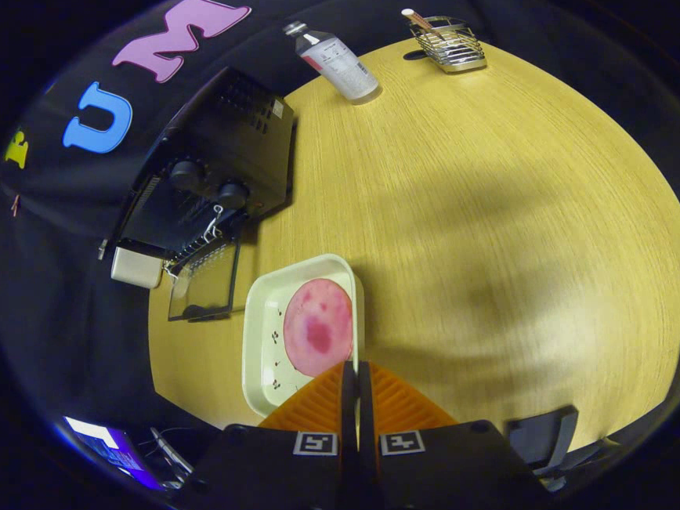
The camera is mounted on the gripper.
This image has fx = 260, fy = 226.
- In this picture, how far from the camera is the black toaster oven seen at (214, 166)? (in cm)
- The camera is separated from the black toaster oven seen at (214, 166) by 23.6 cm.
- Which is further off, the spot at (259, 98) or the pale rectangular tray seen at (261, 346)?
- Of the two, the spot at (259, 98) and the pale rectangular tray seen at (261, 346), the farther is the spot at (259, 98).
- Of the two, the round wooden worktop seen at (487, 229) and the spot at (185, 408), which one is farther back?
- Of the round wooden worktop seen at (487, 229) and the spot at (185, 408), the more remote from the camera is the spot at (185, 408).
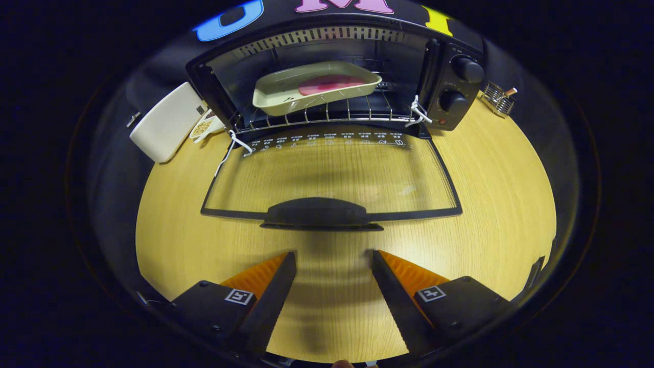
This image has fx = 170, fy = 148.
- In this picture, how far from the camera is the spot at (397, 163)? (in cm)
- The camera is separated from the spot at (397, 163) by 19.1 cm.
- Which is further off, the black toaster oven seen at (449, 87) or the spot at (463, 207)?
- Of the two, the black toaster oven seen at (449, 87) and the spot at (463, 207), the farther is the spot at (463, 207).
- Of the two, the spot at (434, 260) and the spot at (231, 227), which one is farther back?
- Of the spot at (434, 260) and the spot at (231, 227), the more remote from the camera is the spot at (231, 227).
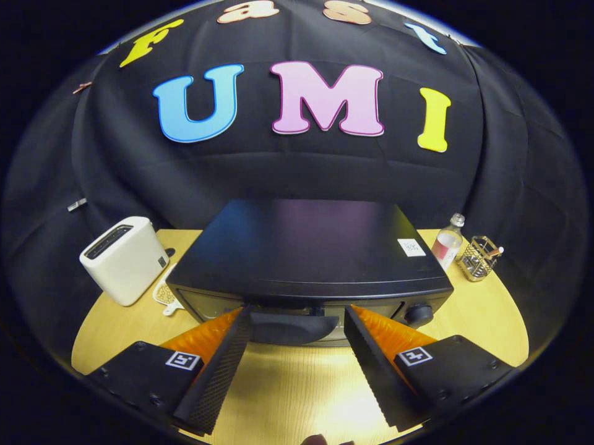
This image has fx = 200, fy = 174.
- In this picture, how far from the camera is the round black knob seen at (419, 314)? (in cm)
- The camera is separated from the round black knob seen at (419, 314) by 15.9 cm.
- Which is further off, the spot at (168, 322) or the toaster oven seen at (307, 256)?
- Of the two, the spot at (168, 322) and the toaster oven seen at (307, 256), the farther is the spot at (168, 322).
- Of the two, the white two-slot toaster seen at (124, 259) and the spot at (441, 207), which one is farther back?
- Of the white two-slot toaster seen at (124, 259) and the spot at (441, 207), the more remote from the camera is the spot at (441, 207).
